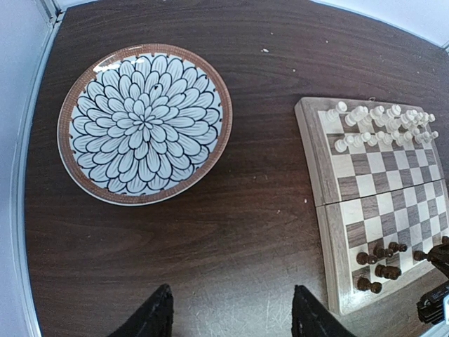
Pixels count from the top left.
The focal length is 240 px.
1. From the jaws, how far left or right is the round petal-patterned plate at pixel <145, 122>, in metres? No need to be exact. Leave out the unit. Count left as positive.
0.11
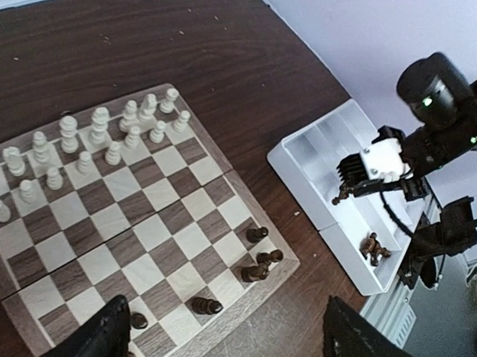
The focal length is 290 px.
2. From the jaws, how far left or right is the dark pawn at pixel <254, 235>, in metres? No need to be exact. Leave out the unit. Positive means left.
-0.03
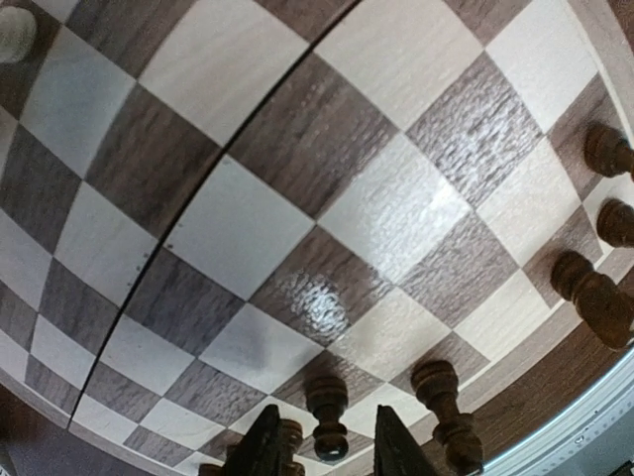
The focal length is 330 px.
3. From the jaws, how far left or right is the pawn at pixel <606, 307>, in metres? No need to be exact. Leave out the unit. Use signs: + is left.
-0.08
